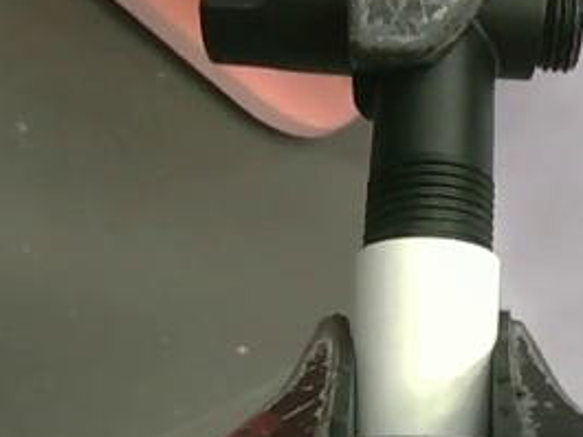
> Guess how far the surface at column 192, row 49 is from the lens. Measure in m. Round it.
Roughly 0.52 m
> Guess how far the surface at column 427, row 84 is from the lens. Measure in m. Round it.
Roughly 0.13 m
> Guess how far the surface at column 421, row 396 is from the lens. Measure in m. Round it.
Roughly 0.12 m
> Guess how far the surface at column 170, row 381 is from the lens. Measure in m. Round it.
Roughly 0.44 m
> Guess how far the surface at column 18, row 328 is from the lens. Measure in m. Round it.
Roughly 0.40 m
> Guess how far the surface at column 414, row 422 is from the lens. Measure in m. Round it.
Roughly 0.12 m
